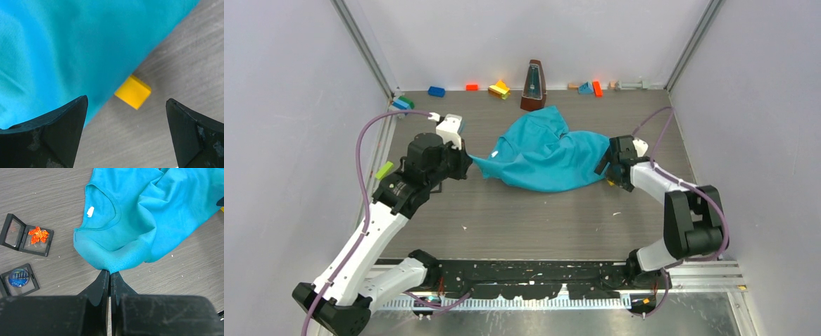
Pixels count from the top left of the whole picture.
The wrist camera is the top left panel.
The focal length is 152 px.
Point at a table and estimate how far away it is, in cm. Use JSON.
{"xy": [126, 106], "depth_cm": 17.3}
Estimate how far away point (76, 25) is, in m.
0.146
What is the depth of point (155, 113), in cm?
17.1
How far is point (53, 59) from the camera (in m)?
0.155
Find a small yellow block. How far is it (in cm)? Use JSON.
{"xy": [133, 91], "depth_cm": 15.2}
